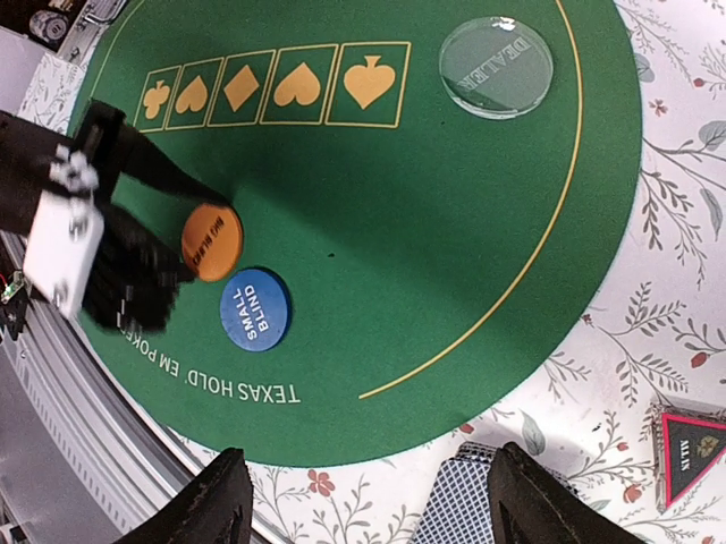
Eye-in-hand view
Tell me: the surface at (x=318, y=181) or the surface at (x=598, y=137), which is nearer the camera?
The surface at (x=598, y=137).
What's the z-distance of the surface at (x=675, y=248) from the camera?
Approx. 15.0 centimetres.
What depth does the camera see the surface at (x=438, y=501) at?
Approx. 15.8 centimetres.
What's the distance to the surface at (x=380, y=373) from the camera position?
Approx. 19.5 centimetres.
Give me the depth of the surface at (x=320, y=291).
Approx. 20.6 centimetres.
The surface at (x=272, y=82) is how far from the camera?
Approx. 22.1 centimetres.
